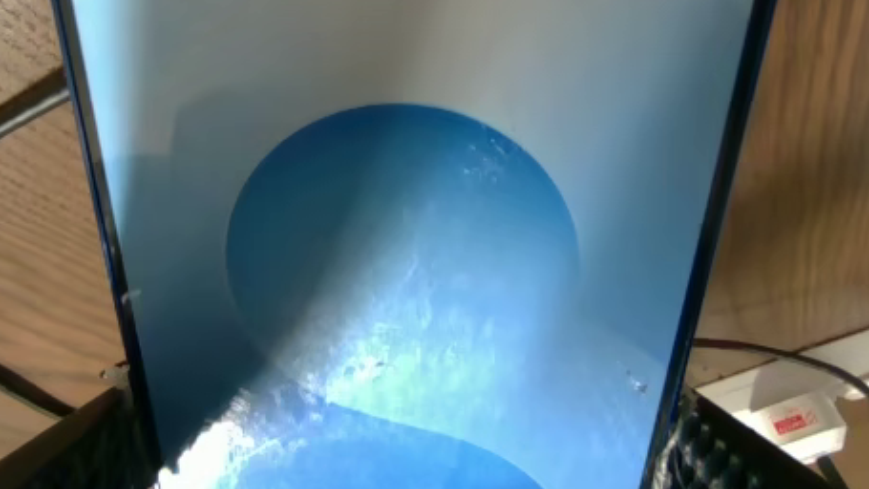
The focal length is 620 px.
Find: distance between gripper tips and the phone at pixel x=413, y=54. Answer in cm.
5.8 cm

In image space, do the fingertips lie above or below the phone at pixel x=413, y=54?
below

